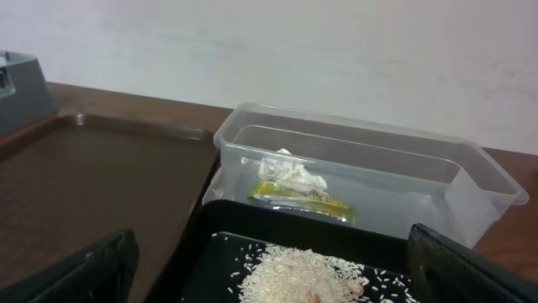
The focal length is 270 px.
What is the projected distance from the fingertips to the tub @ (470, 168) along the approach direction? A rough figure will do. Counting only the direction the gripper points, the tub @ (470, 168) is ahead of the jaw tips by 23 cm.
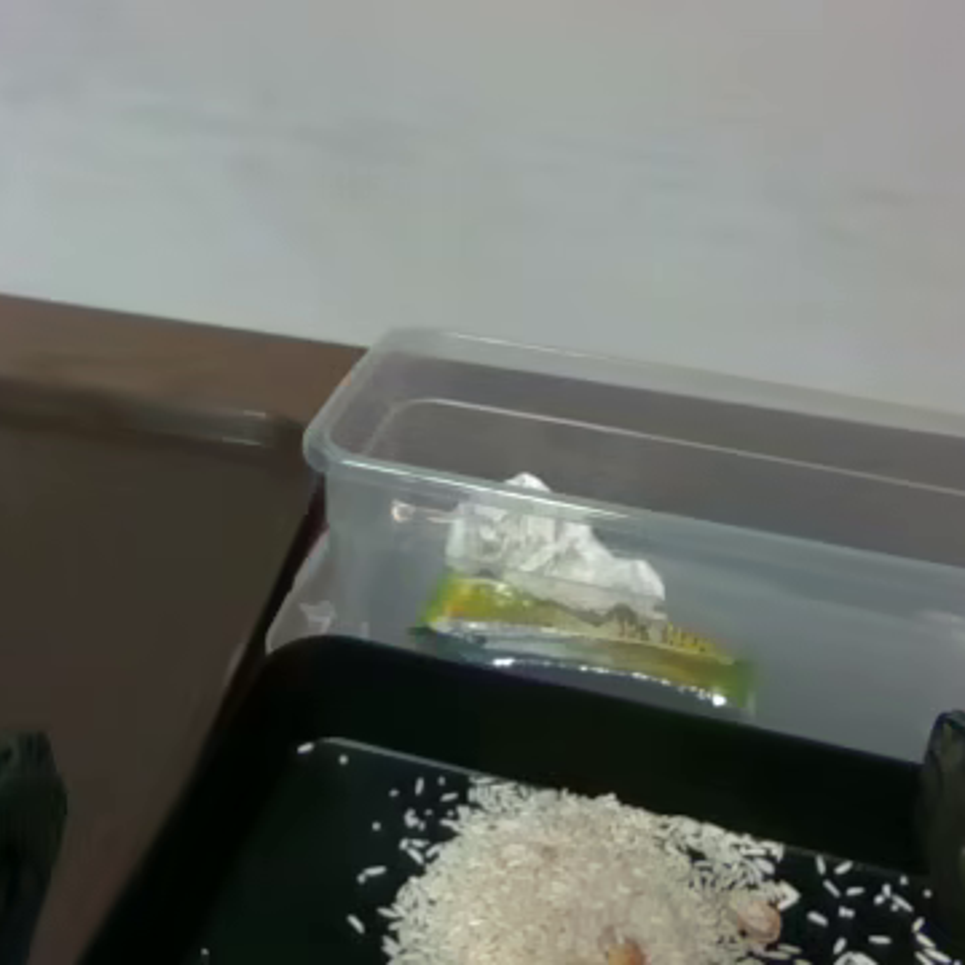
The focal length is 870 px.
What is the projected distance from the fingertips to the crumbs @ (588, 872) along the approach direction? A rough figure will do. Counting only the direction the gripper points, the crumbs @ (588, 872) is ahead of the jaw tips by 13 cm.
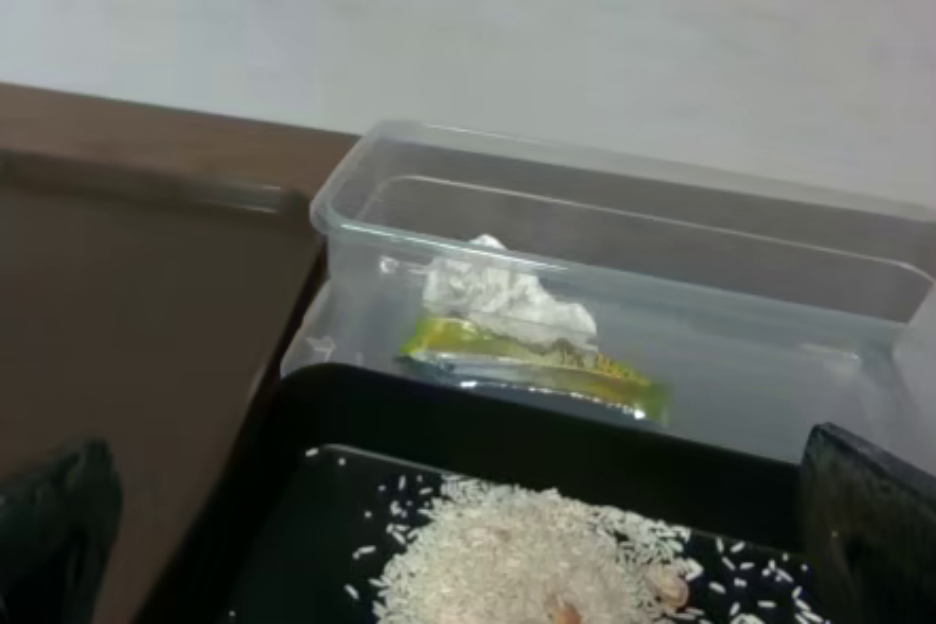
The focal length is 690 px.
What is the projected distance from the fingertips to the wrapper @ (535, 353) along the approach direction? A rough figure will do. Counting only the direction the gripper points, the wrapper @ (535, 353) is ahead of the jaw tips by 22 cm.
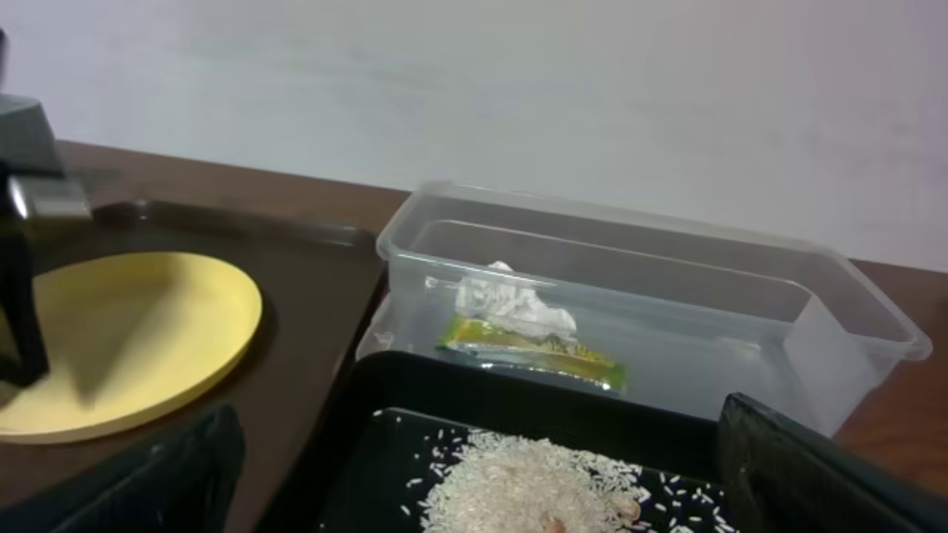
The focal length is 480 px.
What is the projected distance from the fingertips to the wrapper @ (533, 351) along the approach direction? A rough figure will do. Counting only the direction the gripper points, the wrapper @ (533, 351) is ahead of the jaw tips by 21 cm.
